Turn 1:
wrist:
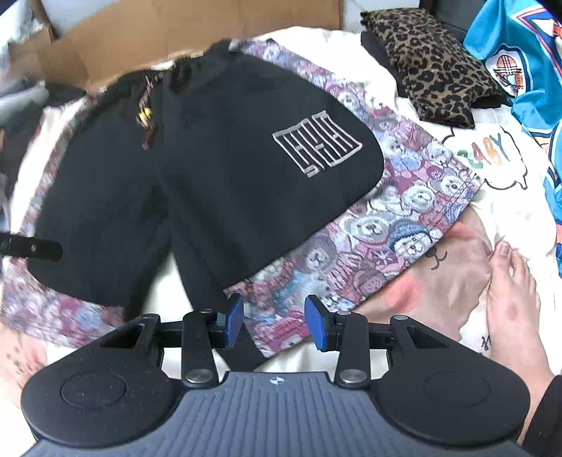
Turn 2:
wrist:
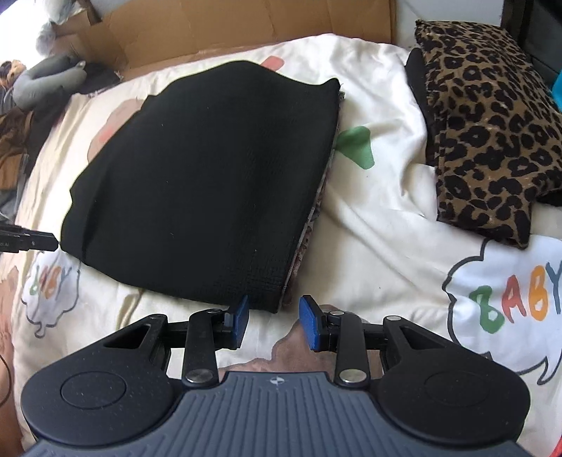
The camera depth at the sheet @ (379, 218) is 20.7 centimeters.
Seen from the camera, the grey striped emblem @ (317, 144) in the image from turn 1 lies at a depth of 30.8 centimeters.
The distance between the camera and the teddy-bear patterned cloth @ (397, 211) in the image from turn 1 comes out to 25.3 centimeters.
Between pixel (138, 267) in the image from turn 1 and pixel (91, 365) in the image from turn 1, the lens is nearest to pixel (91, 365) in the image from turn 1.
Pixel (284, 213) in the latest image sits 19.4 centimeters from the camera.
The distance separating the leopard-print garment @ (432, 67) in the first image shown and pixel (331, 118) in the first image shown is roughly 23.2 centimeters.
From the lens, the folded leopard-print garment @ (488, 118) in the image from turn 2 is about 16.5 centimeters away.
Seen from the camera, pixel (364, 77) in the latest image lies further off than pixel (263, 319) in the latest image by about 9.5 centimeters.
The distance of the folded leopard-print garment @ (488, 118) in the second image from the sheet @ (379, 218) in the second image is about 15.1 centimeters.
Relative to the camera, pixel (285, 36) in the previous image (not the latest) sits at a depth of 44.9 centimeters.
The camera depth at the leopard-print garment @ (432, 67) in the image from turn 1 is 31.9 centimeters.
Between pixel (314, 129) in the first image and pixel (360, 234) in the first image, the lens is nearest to pixel (360, 234) in the first image.
